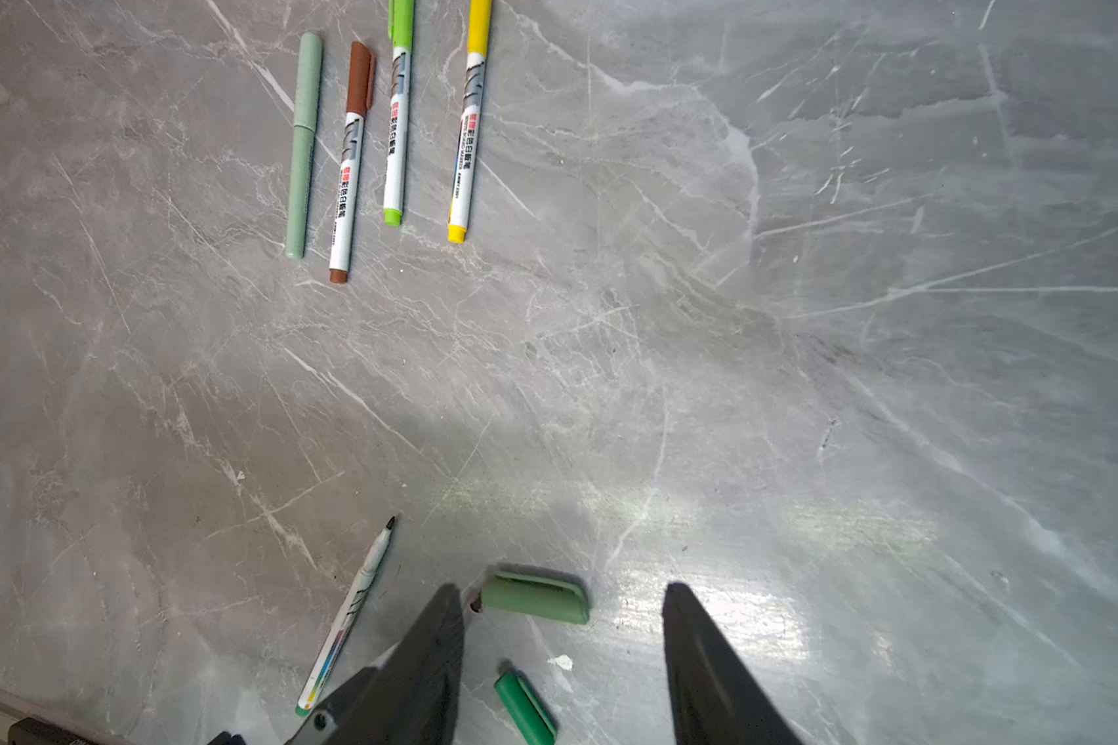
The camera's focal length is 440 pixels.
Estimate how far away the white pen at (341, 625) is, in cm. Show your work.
Actual size ≈ 13.2 cm
Edges: (300, 715), (392, 518)
Size in the image = sqrt((392 - 300)^2 + (715 - 518)^2) = 217 px
Distance from the camera = focal length * actual size / size in the image = 440 * 13.2 / 217 = 26.8 cm
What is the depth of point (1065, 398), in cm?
17.3
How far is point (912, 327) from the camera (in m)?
0.190
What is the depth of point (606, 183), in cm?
23.5
